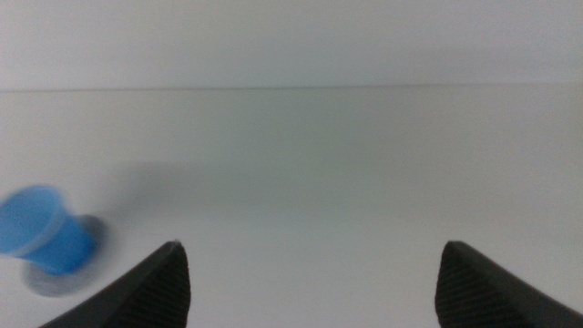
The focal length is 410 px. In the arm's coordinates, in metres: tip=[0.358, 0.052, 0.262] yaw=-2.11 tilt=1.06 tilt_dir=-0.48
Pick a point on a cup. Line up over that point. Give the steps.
Cup: pixel (41, 227)
Spot straight below the gripper: below the image
Gap right in the image: about -0.252 m
Gap up in the image: about 0.144 m
Image right, in the arm's axes = (cos(yaw), sin(yaw)) = (cos(-2.11), sin(-2.11)) = (-0.513, -0.858)
Image up, in the arm's axes = (-sin(yaw), cos(yaw)) = (0.858, -0.513)
Move = gap right * image right + gap up * image up = -0.252 * (-0.513, -0.858) + 0.144 * (0.858, -0.513) = (0.253, 0.142) m
Goal = tip + move = (0.358, 0.052) + (0.253, 0.142) = (0.611, 0.194) m
Distance to move = sqrt(0.253^2 + 0.142^2) = 0.290 m
Lined up before the move (within 0.02 m)? 0.290 >= 0.02, so no
